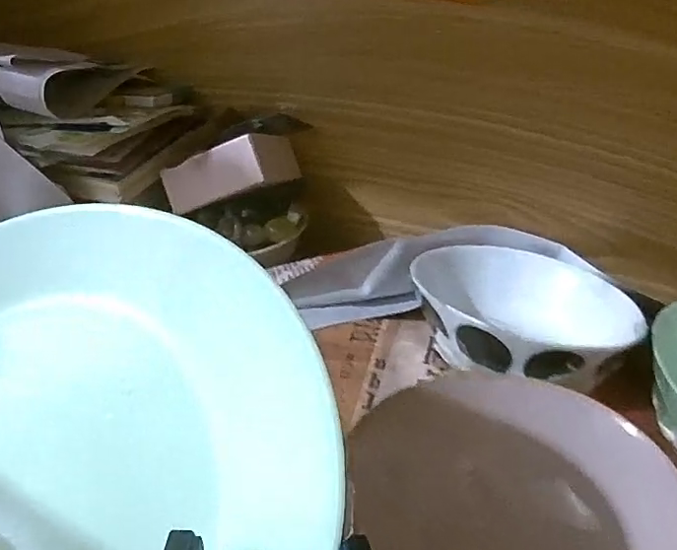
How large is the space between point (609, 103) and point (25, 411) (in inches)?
14.16

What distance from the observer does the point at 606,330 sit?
1.157ft

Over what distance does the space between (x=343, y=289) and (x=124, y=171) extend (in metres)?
0.162

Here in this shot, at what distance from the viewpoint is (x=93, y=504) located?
0.443 feet

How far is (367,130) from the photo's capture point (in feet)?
1.375

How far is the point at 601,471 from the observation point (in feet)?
0.819

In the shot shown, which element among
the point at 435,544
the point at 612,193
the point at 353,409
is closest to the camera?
the point at 435,544

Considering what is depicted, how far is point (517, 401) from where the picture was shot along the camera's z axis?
27.2 cm

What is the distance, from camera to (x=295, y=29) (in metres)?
0.396

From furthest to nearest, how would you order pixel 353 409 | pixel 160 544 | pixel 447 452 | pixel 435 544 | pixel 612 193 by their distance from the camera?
pixel 612 193
pixel 353 409
pixel 447 452
pixel 435 544
pixel 160 544

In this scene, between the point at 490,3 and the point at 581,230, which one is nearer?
the point at 490,3

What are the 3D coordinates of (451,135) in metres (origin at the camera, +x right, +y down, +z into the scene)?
(0.077, -0.096, 0.400)

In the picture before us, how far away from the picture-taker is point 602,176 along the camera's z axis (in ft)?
1.233

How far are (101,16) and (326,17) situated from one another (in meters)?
0.182

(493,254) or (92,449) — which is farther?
(493,254)

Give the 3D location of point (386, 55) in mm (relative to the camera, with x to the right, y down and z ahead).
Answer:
(34, -147, 387)

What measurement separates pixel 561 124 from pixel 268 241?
0.681 ft

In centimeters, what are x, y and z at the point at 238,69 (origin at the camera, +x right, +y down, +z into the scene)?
(-6.7, -15.2, 42.4)

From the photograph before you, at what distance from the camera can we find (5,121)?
352mm

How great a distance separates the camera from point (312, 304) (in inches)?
15.52

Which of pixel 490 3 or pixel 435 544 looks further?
pixel 490 3

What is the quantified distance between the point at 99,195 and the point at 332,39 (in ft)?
0.613

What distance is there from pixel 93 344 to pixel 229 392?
1.91 inches
